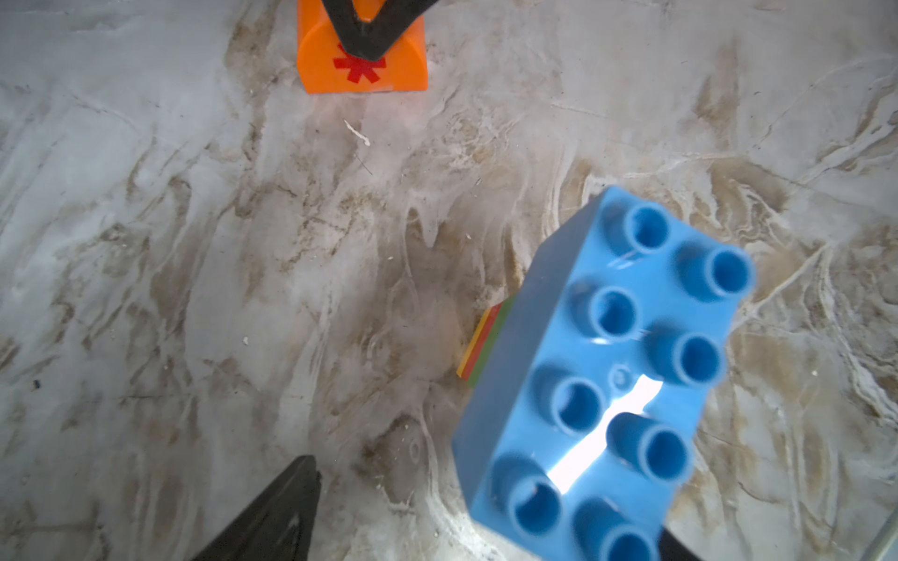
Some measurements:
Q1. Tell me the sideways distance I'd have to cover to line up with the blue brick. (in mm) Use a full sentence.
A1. Measured sideways from the fingers, the position of the blue brick is 22 mm to the right.

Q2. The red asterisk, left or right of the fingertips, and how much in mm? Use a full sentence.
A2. With respect to the gripper tips, the lateral displacement of the red asterisk is 40 mm to the left.

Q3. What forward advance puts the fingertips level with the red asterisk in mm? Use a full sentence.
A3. The approach-axis offset between the TCP and the red asterisk is 117 mm.

